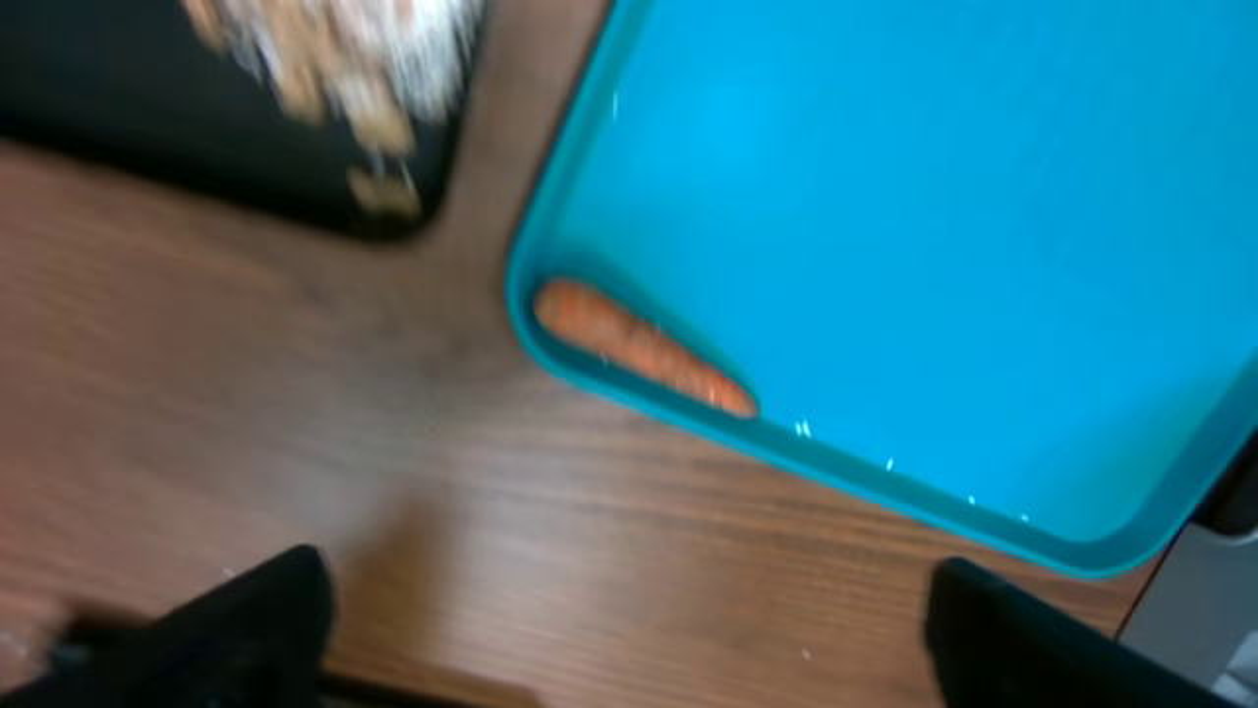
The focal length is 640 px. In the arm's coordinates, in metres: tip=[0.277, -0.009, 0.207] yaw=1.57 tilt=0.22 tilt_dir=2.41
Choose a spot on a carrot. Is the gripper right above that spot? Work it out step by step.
Carrot: pixel (578, 313)
Where the gripper would land: (565, 307)
Gap right in the picture ≈ 0.006 m
Gap up in the picture ≈ -0.003 m
Picture right, in the arm's axes = (cos(yaw), sin(yaw)) = (cos(1.57), sin(1.57)) = (0.001, 1.000)
Picture up, in the arm's axes = (-sin(yaw), cos(yaw)) = (-1.000, 0.001)
Move = gap right × picture right + gap up × picture up = 0.006 × (0.001, 1.000) + (-0.003) × (-1.000, 0.001) = (0.003, 0.006) m
Goal = tip + move = (0.277, -0.009) + (0.003, 0.006) = (0.280, -0.003) m
Length of the move = √(0.003² + 0.006²) = 0.007 m
Lined up (within 0.02 m)? 0.007 < 0.02, so yes
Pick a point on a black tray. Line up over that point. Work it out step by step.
Black tray: pixel (120, 95)
Where the gripper would land: (565, 307)
Gap right in the picture ≈ -0.173 m
Gap up in the picture ≈ 0.084 m
Picture right, in the arm's axes = (cos(yaw), sin(yaw)) = (cos(1.57), sin(1.57)) = (0.001, 1.000)
Picture up, in the arm's axes = (-sin(yaw), cos(yaw)) = (-1.000, 0.001)
Move = gap right × picture right + gap up × picture up = -0.173 × (0.001, 1.000) + 0.084 × (-1.000, 0.001) = (-0.084, -0.173) m
Goal = tip + move = (0.277, -0.009) + (-0.084, -0.173) = (0.193, -0.182) m
Length of the move = √((-0.084)² + (-0.173)²) = 0.192 m
Lined up before moving (within 0.02 m)? 0.192 ≥ 0.02, so no
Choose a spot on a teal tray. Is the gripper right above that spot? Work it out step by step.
Teal tray: pixel (911, 195)
Where the gripper would land: (565, 307)
Gap right in the picture ≈ 0.167 m
Gap up in the picture ≈ 0.046 m
Picture right, in the arm's axes = (cos(yaw), sin(yaw)) = (cos(1.57), sin(1.57)) = (0.001, 1.000)
Picture up, in the arm's axes = (-sin(yaw), cos(yaw)) = (-1.000, 0.001)
Move = gap right × picture right + gap up × picture up = 0.167 × (0.001, 1.000) + 0.046 × (-1.000, 0.001) = (-0.046, 0.167) m
Goal = tip + move = (0.277, -0.009) + (-0.046, 0.167) = (0.231, 0.158) m
Length of the move = √((-0.046)² + 0.167²) = 0.173 m
Lined up (within 0.02 m)? 0.173 ≥ 0.02, so no
